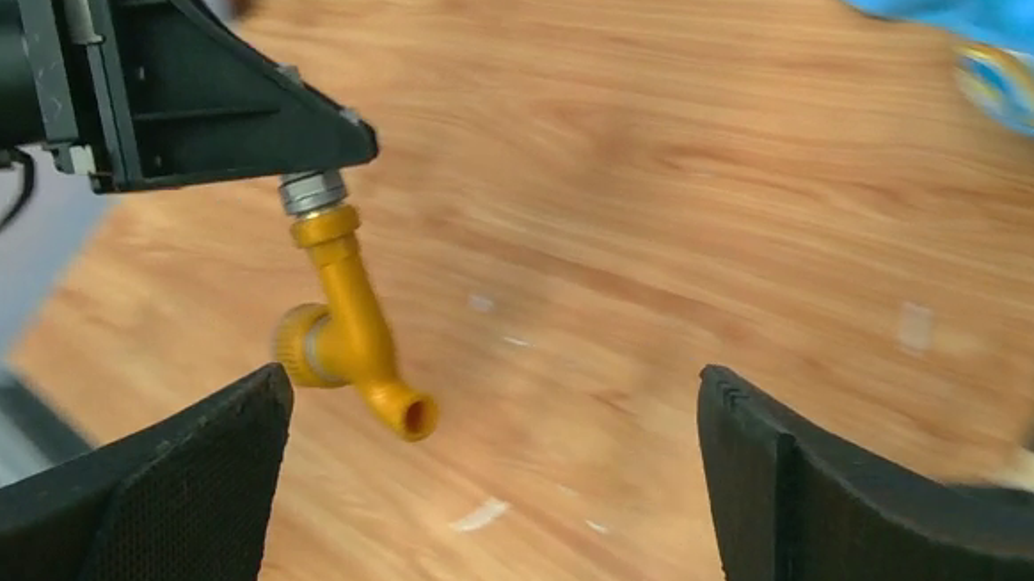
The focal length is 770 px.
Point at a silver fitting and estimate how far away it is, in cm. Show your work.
Pixel: (315, 191)
Edge pixels: (281, 196), (345, 190)
Size in the image = sqrt((345 - 281)^2 + (196 - 190)^2) = 64 px
Actual size ≈ 2.4 cm
Depth = focal length * actual size / size in the image = 770 * 2.4 / 64 = 28.9 cm
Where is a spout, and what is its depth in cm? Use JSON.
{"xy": [336, 350], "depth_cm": 30.6}
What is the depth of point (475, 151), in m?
0.56
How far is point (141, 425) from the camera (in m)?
0.60
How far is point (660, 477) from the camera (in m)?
0.40
